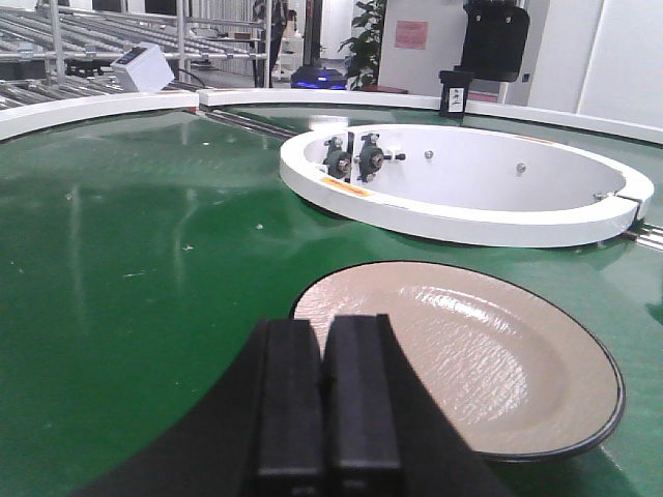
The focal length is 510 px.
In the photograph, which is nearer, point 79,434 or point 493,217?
point 79,434

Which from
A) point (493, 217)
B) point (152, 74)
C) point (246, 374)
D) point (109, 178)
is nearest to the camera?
point (246, 374)

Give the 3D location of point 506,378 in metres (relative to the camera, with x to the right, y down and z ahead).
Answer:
(0.127, 0.101, 0.352)

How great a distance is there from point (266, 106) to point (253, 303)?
105.5cm

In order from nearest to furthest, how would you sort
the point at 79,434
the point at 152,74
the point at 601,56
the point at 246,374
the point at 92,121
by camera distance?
the point at 246,374, the point at 79,434, the point at 92,121, the point at 152,74, the point at 601,56

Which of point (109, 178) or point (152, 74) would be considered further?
point (152, 74)

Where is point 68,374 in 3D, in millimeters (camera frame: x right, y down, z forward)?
(-170, 97, 349)

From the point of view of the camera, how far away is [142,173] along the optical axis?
777mm

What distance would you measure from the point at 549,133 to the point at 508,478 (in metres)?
1.258

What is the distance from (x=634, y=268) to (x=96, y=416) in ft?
1.860

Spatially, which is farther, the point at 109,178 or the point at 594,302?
the point at 109,178

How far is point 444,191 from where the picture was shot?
115.0 cm

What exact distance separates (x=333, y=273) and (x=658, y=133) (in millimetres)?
1291

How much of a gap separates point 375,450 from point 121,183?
0.712 m

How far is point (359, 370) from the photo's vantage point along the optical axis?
9.7 cm

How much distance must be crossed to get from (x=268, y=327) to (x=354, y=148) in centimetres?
95.5

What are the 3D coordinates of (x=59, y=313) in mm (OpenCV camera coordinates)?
(-210, 67, 415)

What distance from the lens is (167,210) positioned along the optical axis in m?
0.642

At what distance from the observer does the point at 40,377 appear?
344 millimetres

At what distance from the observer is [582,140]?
4.287 feet

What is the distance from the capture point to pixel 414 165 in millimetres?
1139

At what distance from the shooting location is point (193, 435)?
0.079m

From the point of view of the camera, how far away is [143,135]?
1.002 m
